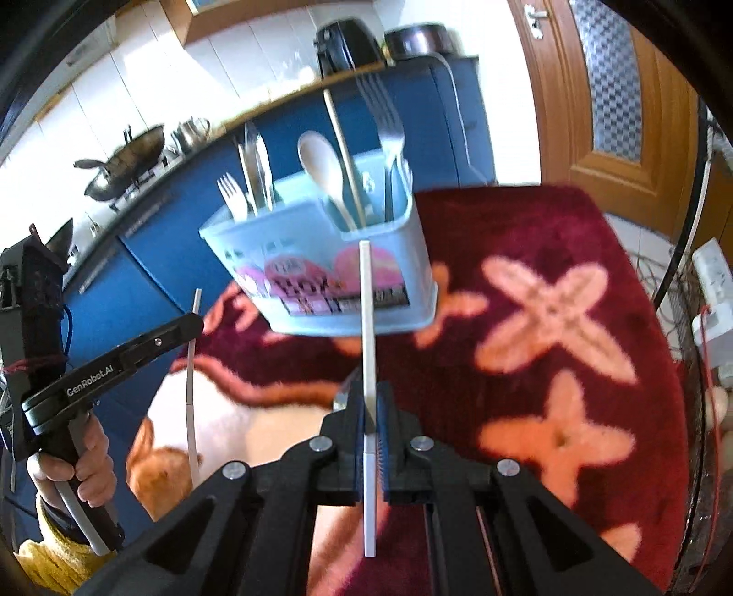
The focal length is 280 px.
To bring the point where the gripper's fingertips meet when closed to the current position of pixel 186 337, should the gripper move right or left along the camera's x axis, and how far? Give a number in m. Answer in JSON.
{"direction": "left", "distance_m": 0.126}

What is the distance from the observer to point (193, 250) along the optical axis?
0.611 m

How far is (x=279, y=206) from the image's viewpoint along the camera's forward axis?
177mm

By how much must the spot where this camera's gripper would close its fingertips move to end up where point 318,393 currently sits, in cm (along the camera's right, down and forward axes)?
(-4.3, 2.7, 10.1)

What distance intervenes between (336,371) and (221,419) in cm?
13.1

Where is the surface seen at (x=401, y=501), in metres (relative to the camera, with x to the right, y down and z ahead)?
(0.009, 0.051, 0.065)

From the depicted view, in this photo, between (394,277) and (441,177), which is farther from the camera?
(441,177)

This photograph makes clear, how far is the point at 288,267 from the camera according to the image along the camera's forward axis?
0.217 meters

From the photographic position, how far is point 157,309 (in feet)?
1.960

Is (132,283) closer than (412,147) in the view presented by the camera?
Yes

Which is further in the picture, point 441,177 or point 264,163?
point 441,177

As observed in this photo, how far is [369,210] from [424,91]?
1.026m

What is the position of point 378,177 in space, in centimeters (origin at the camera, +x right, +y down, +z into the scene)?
(0.8, -11.2, 20.5)

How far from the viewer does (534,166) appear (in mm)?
1152

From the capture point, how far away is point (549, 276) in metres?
0.231

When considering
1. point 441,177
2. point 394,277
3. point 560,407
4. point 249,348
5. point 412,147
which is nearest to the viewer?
point 560,407

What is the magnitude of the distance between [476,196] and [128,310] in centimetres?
81.7

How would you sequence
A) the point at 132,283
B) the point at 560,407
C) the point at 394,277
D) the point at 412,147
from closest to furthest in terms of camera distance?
the point at 560,407
the point at 394,277
the point at 132,283
the point at 412,147

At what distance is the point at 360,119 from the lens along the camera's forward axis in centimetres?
74.1

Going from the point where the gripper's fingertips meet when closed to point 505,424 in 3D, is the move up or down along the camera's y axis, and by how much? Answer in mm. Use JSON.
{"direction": "down", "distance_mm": 34}

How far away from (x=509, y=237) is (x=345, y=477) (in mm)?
306

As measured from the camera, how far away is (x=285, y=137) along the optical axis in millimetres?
631

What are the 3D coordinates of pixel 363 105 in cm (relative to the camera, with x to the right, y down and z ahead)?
(-1.3, -68.7, 72.0)

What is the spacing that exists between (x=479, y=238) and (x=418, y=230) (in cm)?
12.7

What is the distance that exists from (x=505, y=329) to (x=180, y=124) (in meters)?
1.174

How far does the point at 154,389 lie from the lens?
0.645m

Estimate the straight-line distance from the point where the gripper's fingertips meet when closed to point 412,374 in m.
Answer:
0.093
